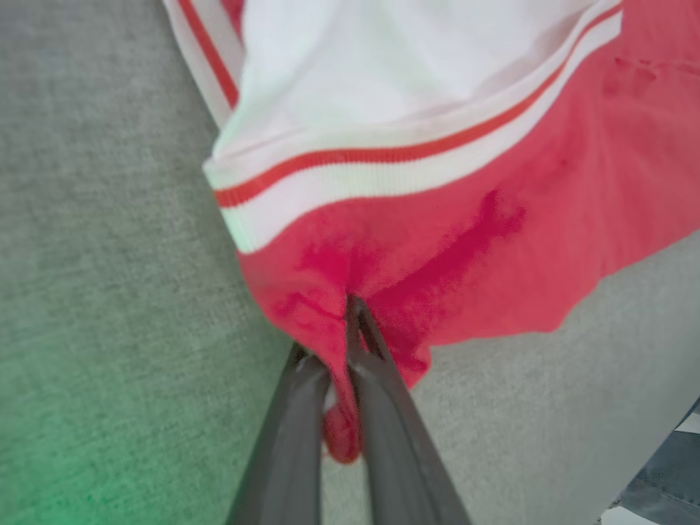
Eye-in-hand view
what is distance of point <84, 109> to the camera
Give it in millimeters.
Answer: roughly 79 mm
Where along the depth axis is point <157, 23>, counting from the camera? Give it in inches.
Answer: roughly 3.4 in
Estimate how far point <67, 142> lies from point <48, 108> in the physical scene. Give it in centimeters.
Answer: roughly 0.9 cm
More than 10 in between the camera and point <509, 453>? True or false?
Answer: false
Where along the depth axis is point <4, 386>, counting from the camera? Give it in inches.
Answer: roughly 2.9 in
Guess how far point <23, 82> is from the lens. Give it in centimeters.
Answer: roughly 7.5 cm
